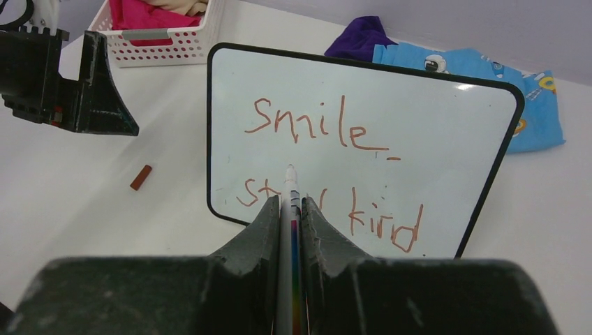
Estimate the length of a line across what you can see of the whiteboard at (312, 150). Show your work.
True span ≈ 29.3 cm
Opposite edges: (208, 136), (493, 177)
Span in the image = sqrt((493 - 208)^2 + (177 - 136)^2) = 288 px
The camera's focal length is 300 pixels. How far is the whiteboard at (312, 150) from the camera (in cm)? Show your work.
Distance = focal length * true span / span in the image = 300 * 29.3 / 288 = 30.5 cm
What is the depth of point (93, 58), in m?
0.290
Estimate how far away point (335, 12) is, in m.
0.643
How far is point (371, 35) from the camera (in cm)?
56.8
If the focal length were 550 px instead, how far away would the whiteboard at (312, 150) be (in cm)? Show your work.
Distance = focal length * true span / span in the image = 550 * 29.3 / 288 = 56.0 cm
